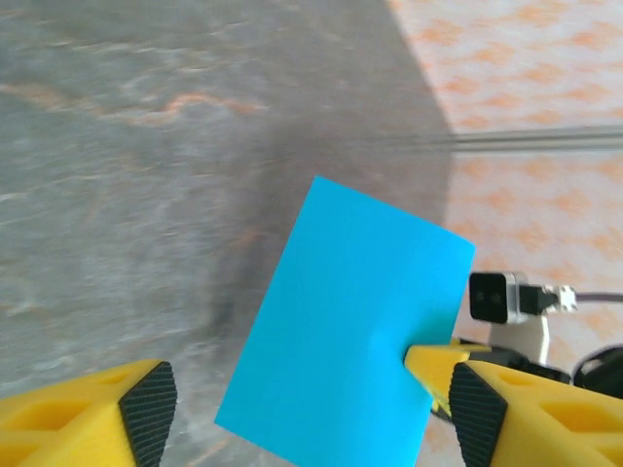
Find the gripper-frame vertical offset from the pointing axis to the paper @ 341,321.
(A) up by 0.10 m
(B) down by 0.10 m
B

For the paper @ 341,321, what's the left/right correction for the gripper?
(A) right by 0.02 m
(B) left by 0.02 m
A

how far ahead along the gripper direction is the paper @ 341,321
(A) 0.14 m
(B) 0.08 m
A

